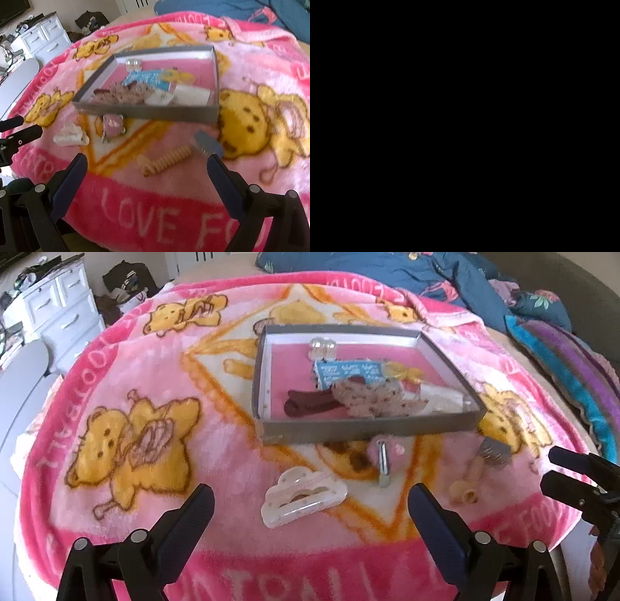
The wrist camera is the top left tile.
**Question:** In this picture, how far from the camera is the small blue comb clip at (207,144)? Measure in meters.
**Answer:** 0.192

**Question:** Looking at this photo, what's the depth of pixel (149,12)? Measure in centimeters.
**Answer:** 101.6

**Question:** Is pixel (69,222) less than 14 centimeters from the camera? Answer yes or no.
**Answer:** No.

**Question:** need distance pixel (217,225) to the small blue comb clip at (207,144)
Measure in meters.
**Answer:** 0.106

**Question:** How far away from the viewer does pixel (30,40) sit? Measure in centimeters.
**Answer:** 93.1

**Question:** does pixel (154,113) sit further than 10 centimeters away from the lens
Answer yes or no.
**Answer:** Yes.

